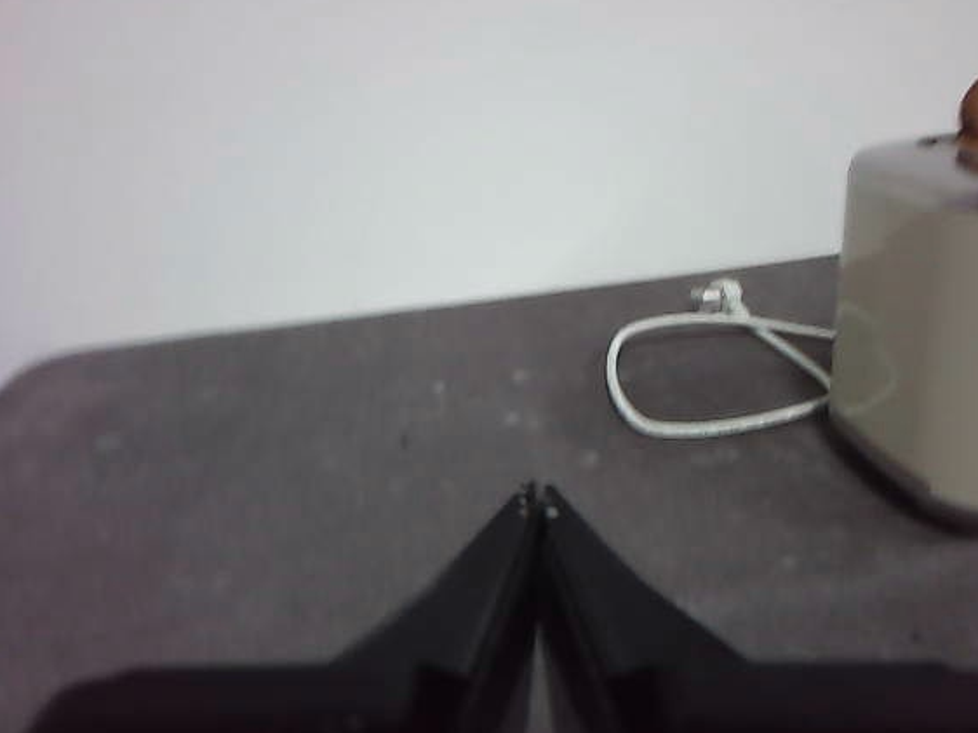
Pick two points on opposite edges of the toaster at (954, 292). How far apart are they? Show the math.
True span ≈ 20.2 cm
Opposite edges: (954, 136), (954, 514)
Apparent span = 514 - 136 = 378 px
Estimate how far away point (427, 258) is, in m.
0.788
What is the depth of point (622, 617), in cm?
8.8
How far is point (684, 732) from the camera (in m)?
0.052
